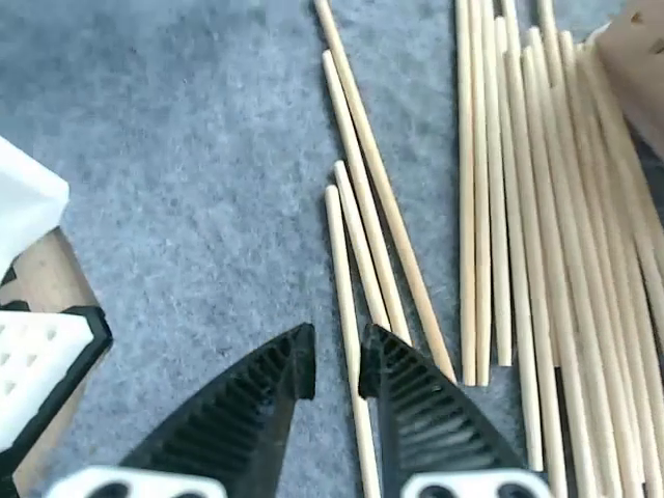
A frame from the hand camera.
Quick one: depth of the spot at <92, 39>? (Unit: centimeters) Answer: 20.9 cm
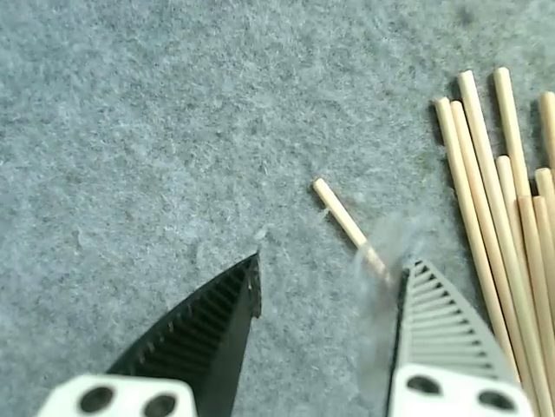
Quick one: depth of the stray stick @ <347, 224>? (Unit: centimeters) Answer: 17.5 cm
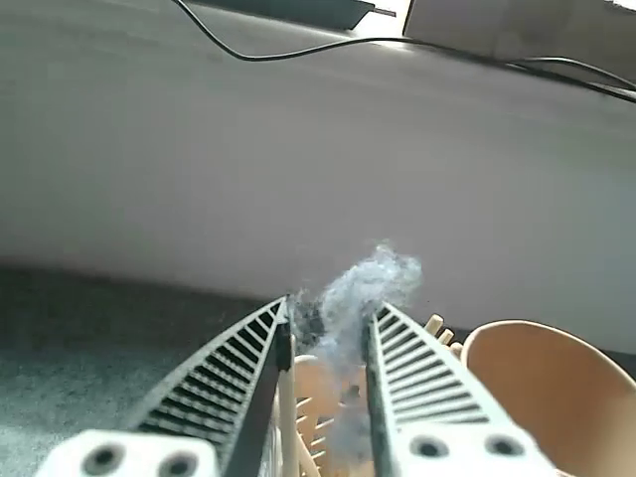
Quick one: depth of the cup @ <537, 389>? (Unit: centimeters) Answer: 21.5 cm
